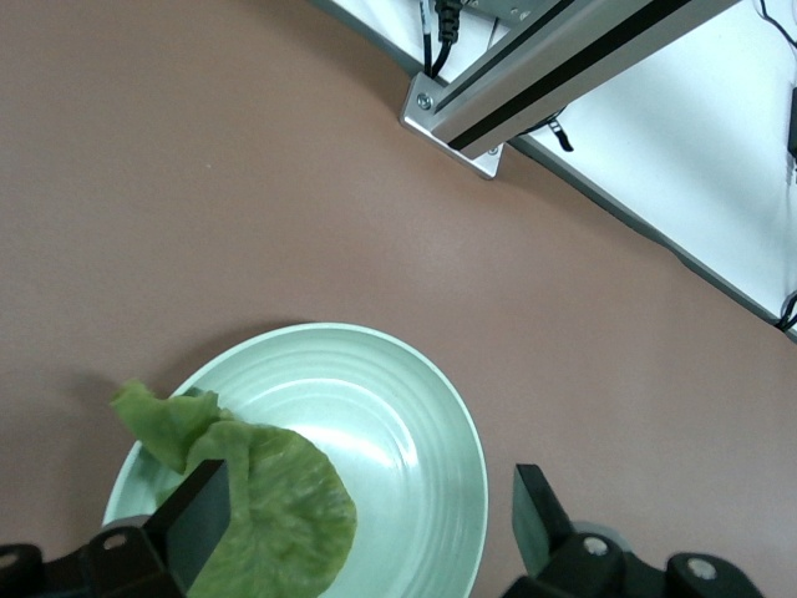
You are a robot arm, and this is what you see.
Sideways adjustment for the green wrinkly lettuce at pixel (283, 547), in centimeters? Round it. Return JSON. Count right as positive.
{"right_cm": -5}

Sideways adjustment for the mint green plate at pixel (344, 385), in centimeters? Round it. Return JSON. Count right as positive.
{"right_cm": -2}

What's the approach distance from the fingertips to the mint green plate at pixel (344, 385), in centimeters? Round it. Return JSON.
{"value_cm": 10}

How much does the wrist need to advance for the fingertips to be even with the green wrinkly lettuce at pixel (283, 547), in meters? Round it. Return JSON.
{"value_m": 0.07}

